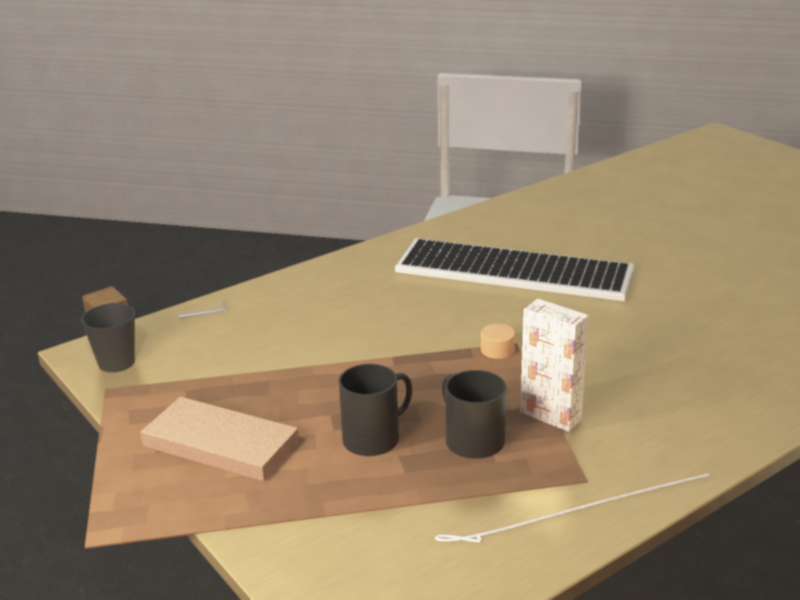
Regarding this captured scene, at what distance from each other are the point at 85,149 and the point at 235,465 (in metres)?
3.029

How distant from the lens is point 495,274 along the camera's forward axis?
2009 mm

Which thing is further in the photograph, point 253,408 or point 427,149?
point 427,149

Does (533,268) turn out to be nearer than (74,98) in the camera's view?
Yes

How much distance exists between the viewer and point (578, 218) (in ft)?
7.400

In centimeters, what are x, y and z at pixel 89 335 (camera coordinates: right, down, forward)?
(-50.2, 5.7, 174.1)

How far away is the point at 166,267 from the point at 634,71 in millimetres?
1816

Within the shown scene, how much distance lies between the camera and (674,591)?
8.162ft

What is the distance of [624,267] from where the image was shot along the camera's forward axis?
6.637 feet

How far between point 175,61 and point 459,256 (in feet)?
7.444

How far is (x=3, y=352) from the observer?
3496mm

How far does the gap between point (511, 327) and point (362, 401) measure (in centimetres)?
44.6

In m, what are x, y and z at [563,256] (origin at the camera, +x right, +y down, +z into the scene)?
(0.314, -0.083, 2.066)

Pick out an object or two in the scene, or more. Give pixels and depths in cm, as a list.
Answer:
- cylinder (497,341): 176.2 cm

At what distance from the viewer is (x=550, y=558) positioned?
1366mm

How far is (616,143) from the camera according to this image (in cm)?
374.0

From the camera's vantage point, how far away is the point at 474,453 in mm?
1541

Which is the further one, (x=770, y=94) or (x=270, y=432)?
(x=770, y=94)
